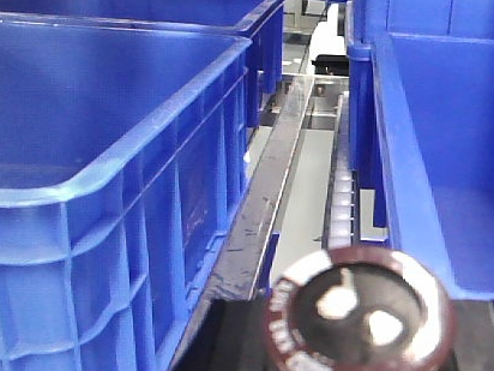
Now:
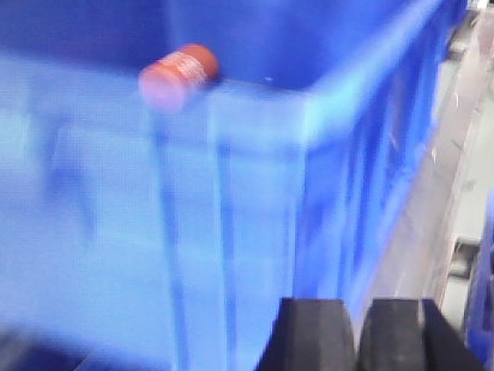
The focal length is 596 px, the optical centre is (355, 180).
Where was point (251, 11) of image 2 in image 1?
[52, 97]
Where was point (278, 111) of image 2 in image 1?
[36, 200]
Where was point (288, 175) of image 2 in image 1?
[56, 255]
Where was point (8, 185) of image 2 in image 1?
out of view
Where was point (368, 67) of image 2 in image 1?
[132, 151]
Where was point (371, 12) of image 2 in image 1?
[173, 89]
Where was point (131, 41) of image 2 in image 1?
out of view
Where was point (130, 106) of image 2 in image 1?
out of view
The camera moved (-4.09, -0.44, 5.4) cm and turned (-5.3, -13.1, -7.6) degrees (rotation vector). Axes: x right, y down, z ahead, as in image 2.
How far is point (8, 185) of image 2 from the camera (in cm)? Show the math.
Same point in image 1: out of view, so can't triangulate
Estimated depth: about 25.2 cm
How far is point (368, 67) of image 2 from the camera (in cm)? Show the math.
Same point in image 1: (132, 151)
Lens distortion: small
With the camera's turn undone = (132, 151) rotated by (5.3, 13.1, 7.6) degrees = (285, 79)
Parallax in x = 285 - 368 = -83 px
Pixels from centre = 285 - 355 = -70 px
Depth = (focal length * move right - pixels from centre * move ahead) / parallax = (596 * (-4.09) - (-70) * 5.4) / (-83) = (-2437.64 - (-378)) / (-83) = -2059.64 / (-83) = 24.8 cm
